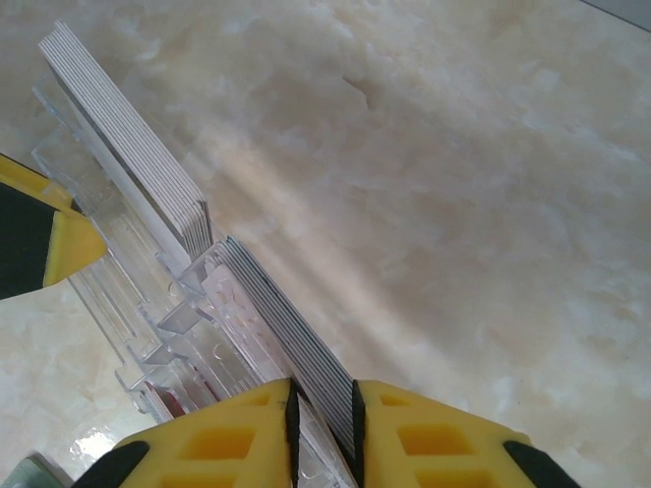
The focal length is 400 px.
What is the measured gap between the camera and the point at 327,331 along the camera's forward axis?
8.57 inches

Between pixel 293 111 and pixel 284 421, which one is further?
pixel 293 111

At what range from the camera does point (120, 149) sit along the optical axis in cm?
11.9

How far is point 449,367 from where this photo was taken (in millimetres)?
206

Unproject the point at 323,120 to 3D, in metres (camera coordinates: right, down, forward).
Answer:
(-0.001, -0.077, 0.239)

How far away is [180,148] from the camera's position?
249 mm

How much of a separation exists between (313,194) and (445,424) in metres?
0.176

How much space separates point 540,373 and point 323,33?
0.232 metres

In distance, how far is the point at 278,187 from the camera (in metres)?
0.236

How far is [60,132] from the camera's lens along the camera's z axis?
0.863 ft

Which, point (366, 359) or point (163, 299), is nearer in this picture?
point (366, 359)

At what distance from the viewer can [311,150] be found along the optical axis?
0.237 metres

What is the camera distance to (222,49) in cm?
25.7

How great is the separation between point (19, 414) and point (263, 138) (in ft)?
0.714

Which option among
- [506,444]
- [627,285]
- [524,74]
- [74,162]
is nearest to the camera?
[506,444]

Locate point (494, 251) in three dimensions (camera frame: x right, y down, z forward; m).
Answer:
(0.090, 0.002, 0.213)

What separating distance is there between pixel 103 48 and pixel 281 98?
13.4 centimetres
